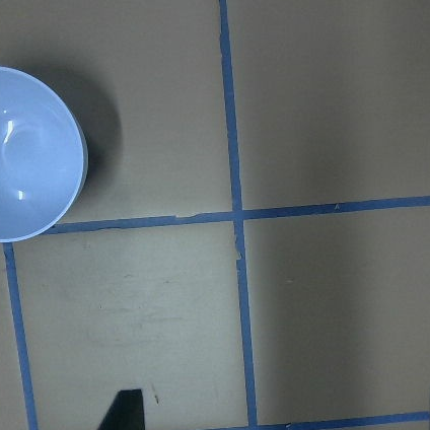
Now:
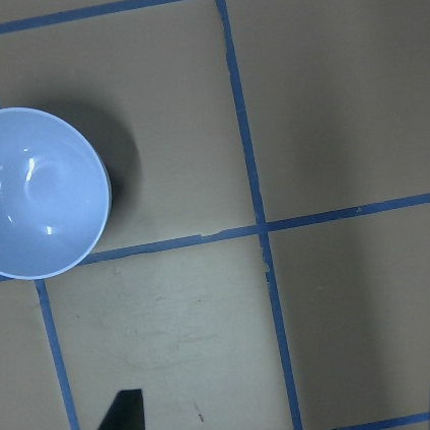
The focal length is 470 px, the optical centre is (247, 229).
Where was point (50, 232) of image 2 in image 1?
[21, 197]
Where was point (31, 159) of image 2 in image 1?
[11, 122]
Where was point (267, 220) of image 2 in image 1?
[243, 208]
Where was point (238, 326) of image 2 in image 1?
[204, 311]
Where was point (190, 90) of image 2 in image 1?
[179, 69]
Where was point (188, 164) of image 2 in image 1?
[169, 143]
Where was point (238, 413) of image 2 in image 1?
[196, 398]
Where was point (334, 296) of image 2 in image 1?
[303, 291]
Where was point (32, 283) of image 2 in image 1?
[1, 247]
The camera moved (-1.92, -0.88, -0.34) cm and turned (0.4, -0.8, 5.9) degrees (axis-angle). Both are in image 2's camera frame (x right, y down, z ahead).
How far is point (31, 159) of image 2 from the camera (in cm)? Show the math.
In image 1: (11, 122)
Lens distortion: small
Corrected for the turn = (11, 122) rotated by (-0.4, 0.8, -5.9) degrees = (10, 150)
Parallax in x = 10 - 31 = -21 px
Pixels from centre = 10 - 247 = -237 px
Depth = (focal length * move right - pixels from centre * move ahead) / parallax = (470 * (-1.92) - (-237) * (-0.34)) / (-21) = (-902.4 - 80.58) / (-21) = -982.98 / (-21) = 46.8 cm
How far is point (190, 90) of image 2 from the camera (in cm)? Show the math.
In image 1: (179, 69)
Lens distortion: small
Corrected for the turn = (179, 69) rotated by (-0.4, 0.8, -5.9) degrees = (170, 80)
Parallax in x = 170 - 190 = -20 px
Pixels from centre = 170 - 247 = -77 px
Depth = (focal length * move right - pixels from centre * move ahead) / parallax = (470 * (-1.92) - (-77) * (-0.34)) / (-20) = (-902.4 - 26.18) / (-20) = -928.58 / (-20) = 46.4 cm
